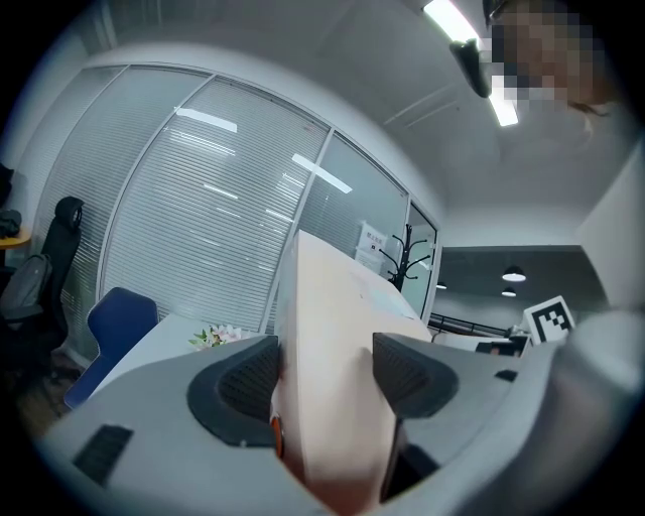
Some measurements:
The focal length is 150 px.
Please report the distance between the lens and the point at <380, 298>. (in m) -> Its depth is about 0.151 m.
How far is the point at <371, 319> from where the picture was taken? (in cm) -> It's about 12.2 cm away.
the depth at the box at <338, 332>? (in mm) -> Somewhere near 100 mm.
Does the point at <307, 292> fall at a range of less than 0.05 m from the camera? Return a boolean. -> False
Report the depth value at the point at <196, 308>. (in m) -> I'd estimate 0.649 m.
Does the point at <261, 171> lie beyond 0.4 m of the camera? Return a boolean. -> True
